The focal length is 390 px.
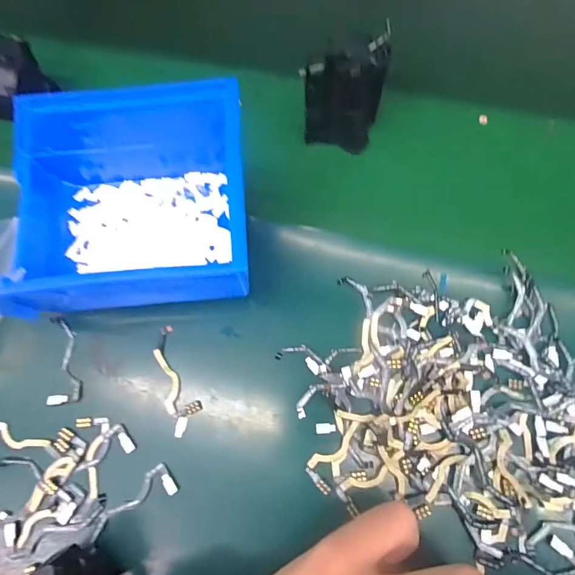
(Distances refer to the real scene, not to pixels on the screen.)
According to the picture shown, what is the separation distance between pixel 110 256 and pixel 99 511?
148mm

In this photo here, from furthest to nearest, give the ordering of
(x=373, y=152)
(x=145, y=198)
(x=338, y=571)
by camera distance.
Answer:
(x=373, y=152) → (x=145, y=198) → (x=338, y=571)

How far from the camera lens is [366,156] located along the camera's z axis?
28.7 cm

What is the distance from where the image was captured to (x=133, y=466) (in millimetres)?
216

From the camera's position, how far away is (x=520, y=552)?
0.197m

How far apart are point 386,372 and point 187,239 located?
14.8cm

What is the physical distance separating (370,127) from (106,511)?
0.302 metres

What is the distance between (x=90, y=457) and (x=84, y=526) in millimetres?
34

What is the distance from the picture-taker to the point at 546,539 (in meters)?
0.198

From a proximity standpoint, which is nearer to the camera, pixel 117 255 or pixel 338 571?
pixel 338 571

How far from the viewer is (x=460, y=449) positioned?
211 millimetres

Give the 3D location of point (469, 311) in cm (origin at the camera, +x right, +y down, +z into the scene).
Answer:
(10.9, 1.4, 23.3)

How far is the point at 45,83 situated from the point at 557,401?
40.8cm

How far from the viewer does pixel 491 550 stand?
0.197 m

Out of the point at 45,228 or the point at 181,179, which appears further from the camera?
the point at 181,179

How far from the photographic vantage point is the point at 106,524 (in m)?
0.209

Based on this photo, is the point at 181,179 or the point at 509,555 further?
the point at 181,179

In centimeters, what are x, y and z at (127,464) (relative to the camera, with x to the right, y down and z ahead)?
(-8.9, 9.9, 21.7)

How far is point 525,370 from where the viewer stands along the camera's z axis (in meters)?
0.219

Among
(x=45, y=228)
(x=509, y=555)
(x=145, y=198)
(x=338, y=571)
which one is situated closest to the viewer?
(x=338, y=571)

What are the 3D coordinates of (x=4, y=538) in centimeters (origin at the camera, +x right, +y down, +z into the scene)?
(-14.9, 13.2, 20.5)

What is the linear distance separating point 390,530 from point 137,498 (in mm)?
134

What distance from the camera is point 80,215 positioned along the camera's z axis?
25.7cm
